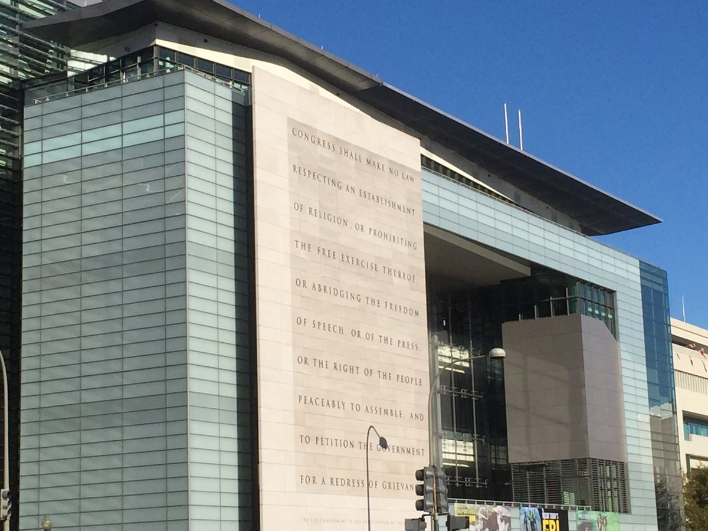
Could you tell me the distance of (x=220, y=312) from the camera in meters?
61.3

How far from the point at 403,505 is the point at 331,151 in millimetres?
19867

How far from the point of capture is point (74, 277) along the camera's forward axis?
6222 cm

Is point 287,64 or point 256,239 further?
point 287,64

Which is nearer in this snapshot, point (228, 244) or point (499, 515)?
point (228, 244)

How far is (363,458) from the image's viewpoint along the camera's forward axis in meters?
66.0

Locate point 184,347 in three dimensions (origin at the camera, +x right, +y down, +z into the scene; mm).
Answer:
(-8038, 3886, 58812)

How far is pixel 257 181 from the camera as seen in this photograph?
6288cm

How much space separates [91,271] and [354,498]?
59.4 feet

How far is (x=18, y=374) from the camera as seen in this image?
219ft

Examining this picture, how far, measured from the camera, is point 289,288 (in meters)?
63.6

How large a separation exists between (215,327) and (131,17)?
18.5 m

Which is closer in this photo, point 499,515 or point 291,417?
point 291,417

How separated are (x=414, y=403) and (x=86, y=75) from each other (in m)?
26.0

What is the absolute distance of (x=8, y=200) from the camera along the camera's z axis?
68375mm

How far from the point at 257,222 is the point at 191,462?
1261cm

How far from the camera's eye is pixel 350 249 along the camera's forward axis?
6825cm

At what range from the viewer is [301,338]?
2507 inches

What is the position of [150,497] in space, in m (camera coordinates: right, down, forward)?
(-9.59, 10.89, 58.19)

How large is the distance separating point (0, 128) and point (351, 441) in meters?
26.0

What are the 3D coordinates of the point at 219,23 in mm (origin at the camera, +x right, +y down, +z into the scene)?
(-7440, -13425, 68562)
